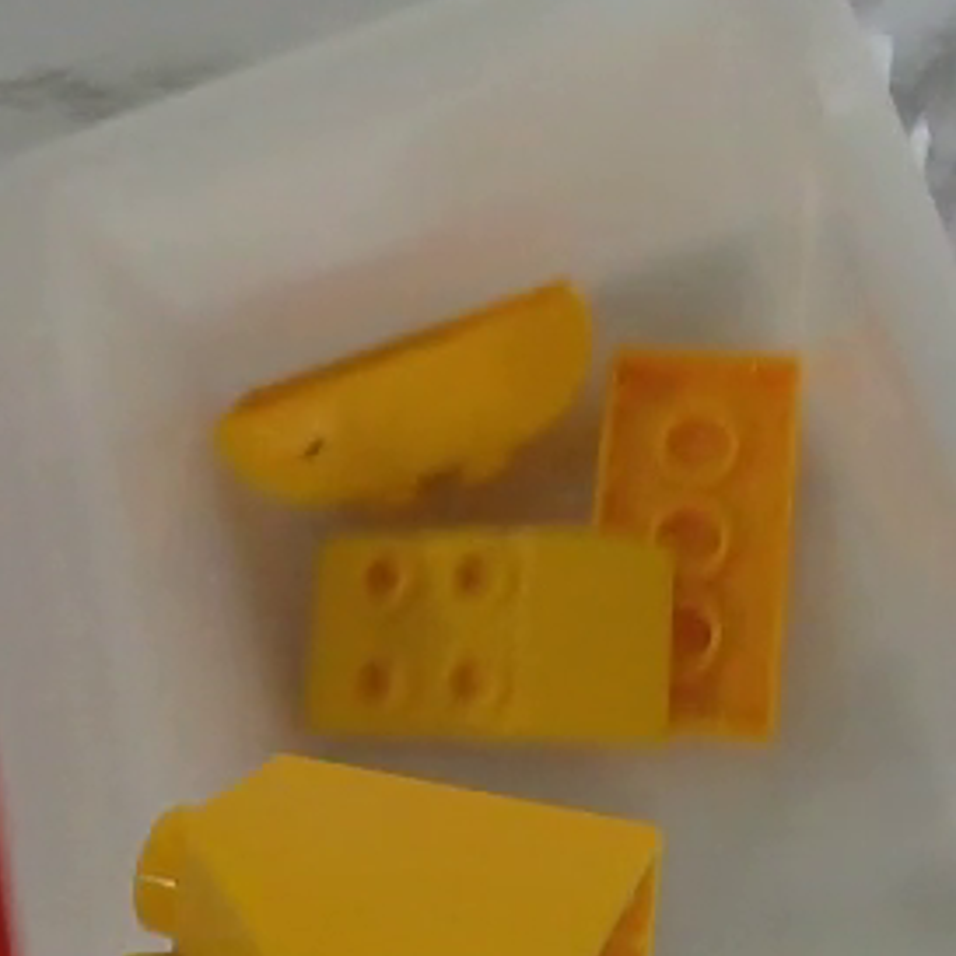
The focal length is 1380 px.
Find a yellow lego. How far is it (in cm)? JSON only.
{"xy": [456, 632], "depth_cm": 21.1}
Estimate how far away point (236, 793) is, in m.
0.097
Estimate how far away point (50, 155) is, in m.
0.199
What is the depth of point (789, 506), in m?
0.220
